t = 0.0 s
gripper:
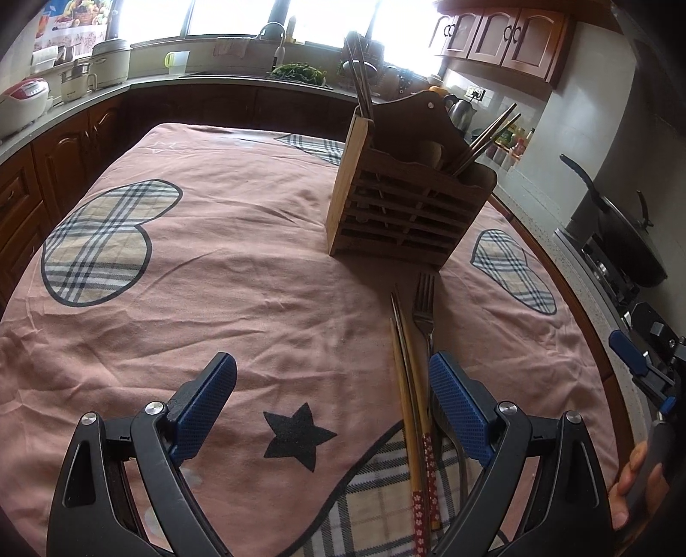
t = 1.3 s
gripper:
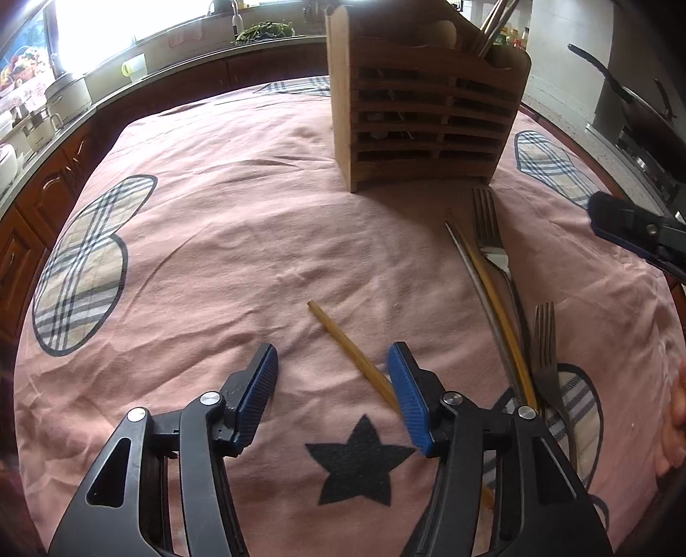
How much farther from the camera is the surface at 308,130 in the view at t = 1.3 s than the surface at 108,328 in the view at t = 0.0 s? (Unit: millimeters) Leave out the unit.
106
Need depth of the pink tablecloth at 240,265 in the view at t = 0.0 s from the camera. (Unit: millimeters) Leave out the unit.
220
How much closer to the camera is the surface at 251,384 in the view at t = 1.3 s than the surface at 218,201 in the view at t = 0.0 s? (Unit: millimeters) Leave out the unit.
191
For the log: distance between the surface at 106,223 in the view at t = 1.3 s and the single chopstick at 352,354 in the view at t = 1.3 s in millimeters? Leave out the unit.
246
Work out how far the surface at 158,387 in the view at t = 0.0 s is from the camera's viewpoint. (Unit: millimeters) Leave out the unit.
131
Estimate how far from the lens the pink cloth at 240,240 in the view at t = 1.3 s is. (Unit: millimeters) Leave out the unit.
161
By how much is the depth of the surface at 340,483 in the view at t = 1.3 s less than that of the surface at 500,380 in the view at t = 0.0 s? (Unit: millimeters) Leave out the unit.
117
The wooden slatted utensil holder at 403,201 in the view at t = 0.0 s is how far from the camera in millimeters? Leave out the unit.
230
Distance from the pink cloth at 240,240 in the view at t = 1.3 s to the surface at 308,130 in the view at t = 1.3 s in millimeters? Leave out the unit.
163
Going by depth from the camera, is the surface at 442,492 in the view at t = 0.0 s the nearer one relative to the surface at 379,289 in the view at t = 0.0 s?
yes
